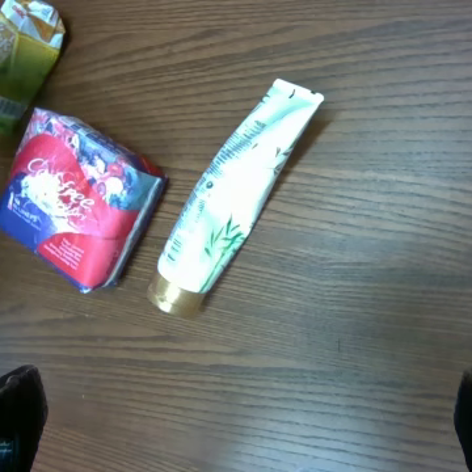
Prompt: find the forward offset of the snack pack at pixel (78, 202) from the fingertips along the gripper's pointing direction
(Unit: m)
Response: 0.262 m

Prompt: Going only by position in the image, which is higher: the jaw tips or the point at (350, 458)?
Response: the jaw tips

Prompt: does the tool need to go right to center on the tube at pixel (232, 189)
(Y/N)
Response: N

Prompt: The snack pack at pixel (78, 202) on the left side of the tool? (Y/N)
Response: Y

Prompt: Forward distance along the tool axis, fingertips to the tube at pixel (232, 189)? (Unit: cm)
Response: 24.6 cm

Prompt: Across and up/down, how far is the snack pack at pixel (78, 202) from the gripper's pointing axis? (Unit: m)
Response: left 0.145 m; down 0.053 m

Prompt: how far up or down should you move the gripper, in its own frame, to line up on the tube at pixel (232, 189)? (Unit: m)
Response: down 0.036 m

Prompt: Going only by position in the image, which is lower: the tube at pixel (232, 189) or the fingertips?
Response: the fingertips

